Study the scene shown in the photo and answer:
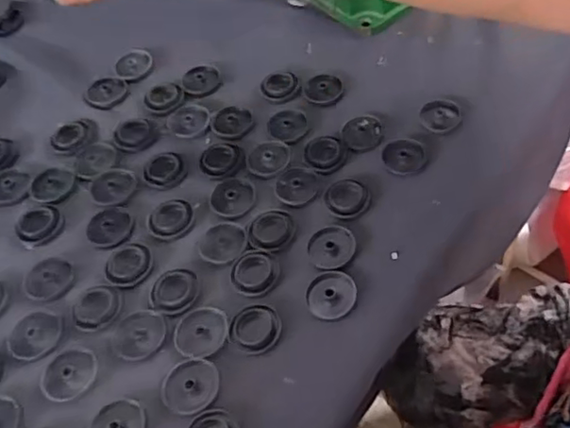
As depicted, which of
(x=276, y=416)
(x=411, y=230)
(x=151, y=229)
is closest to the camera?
(x=276, y=416)

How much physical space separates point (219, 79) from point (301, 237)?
0.183m

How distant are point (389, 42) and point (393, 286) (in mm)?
239

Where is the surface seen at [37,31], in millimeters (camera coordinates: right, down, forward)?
(-227, -171, 618)

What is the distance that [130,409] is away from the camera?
390 millimetres

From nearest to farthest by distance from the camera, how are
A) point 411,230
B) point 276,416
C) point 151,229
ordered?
point 276,416, point 411,230, point 151,229

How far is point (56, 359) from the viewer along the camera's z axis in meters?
0.421

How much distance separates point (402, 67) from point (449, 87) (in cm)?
4.8

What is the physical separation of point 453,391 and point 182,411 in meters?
0.194

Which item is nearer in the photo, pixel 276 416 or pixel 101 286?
pixel 276 416

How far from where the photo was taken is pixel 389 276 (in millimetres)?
401

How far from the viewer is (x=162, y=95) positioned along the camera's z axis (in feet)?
1.749

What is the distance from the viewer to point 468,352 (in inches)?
17.47

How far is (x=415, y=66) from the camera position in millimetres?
502

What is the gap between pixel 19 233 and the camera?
485mm

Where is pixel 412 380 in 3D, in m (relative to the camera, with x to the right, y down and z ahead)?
(0.098, 0.127, 0.459)

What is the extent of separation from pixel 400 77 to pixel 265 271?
202mm

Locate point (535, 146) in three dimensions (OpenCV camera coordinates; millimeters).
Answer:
(202, -54, 464)

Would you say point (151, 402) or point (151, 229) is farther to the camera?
point (151, 229)

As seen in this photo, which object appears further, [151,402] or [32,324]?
[32,324]

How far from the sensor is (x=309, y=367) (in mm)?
382

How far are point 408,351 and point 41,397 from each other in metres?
0.247

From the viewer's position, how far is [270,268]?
0.423 meters
